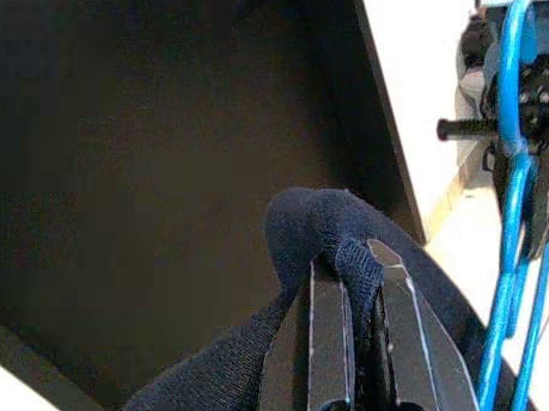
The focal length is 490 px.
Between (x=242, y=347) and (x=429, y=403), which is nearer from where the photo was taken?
(x=429, y=403)

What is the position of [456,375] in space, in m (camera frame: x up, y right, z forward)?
(-0.026, 0.028, 0.073)

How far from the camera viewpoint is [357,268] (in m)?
0.090

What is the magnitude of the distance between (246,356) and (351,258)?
0.027 meters

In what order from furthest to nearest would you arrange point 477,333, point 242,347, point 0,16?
point 0,16
point 477,333
point 242,347

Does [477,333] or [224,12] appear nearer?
[477,333]

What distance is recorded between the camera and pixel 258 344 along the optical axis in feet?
0.312

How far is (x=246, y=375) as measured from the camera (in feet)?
0.304

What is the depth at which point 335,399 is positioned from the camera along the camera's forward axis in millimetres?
68

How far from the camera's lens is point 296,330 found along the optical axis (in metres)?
0.083

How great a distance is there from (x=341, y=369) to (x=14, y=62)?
588mm

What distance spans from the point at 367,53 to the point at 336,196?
83.8cm

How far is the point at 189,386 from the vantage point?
9.6 cm

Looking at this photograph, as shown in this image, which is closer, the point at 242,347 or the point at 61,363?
the point at 242,347

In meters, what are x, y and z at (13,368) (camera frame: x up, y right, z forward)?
(-0.186, -0.297, 0.591)

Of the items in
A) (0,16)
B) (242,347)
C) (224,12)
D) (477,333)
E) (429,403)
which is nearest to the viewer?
(429,403)

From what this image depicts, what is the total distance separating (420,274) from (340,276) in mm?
39

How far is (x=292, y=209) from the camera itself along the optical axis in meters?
0.119

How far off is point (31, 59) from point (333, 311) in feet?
1.909

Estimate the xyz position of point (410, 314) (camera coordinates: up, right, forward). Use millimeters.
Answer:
(-18, 23, 81)

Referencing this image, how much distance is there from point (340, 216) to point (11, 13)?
0.558 m

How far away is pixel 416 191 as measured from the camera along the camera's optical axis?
46.28 inches

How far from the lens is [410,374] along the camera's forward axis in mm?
71
